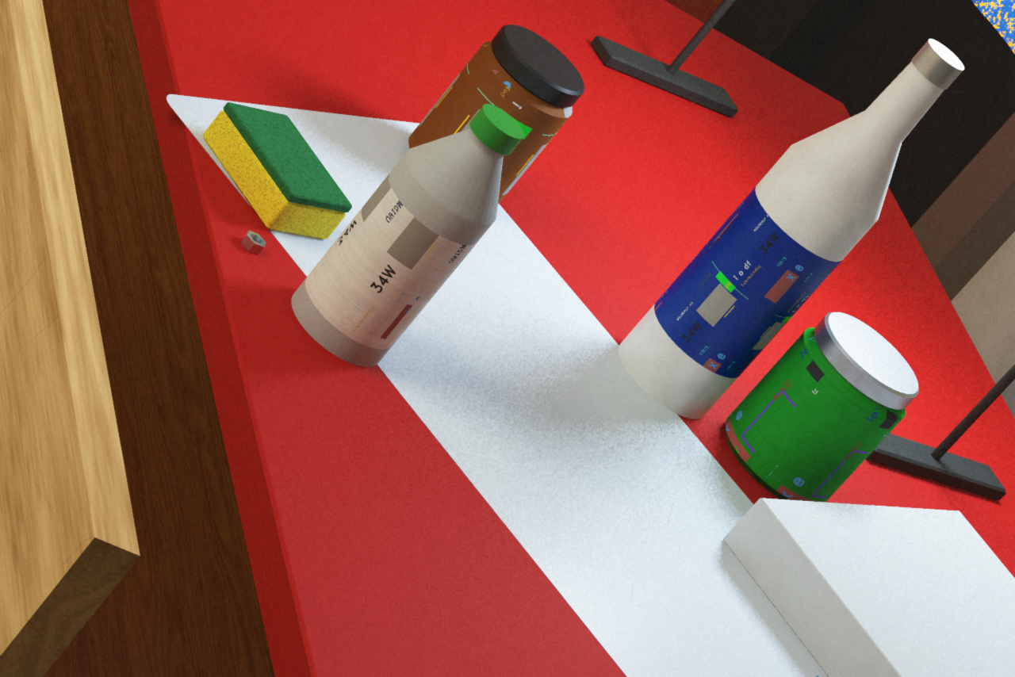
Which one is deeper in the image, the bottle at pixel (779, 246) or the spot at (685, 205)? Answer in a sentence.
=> Of the spot at (685, 205) and the bottle at pixel (779, 246), the one with the larger depth is the spot at (685, 205).
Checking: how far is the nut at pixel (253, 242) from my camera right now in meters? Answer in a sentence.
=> The depth of the nut at pixel (253, 242) is 1.9 meters.
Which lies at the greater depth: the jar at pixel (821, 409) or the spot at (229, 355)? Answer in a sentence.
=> Ranking the jar at pixel (821, 409) and the spot at (229, 355) by depth, the farther comes out as the jar at pixel (821, 409).
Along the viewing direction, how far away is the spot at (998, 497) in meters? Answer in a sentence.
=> The distance from the camera to the spot at (998, 497) comes out to 2.3 meters.
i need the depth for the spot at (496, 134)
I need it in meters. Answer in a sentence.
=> The z-distance from the camera to the spot at (496, 134) is 1.8 meters.
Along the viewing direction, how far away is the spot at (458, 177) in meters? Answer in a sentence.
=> The distance from the camera to the spot at (458, 177) comes out to 1.8 meters.
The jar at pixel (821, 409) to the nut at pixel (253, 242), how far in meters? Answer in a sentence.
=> A straight line from the jar at pixel (821, 409) to the nut at pixel (253, 242) would be 0.4 meters long.
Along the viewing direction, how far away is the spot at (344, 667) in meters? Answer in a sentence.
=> From the viewpoint of this photo, the spot at (344, 667) is 1.6 meters away.
